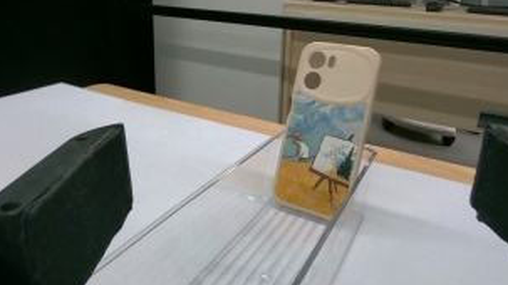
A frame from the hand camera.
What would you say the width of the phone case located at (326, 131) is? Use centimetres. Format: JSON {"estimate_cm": 7.7}
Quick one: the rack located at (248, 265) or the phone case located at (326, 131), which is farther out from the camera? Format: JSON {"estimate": "phone case"}
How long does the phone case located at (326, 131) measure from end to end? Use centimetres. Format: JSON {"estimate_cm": 16.8}
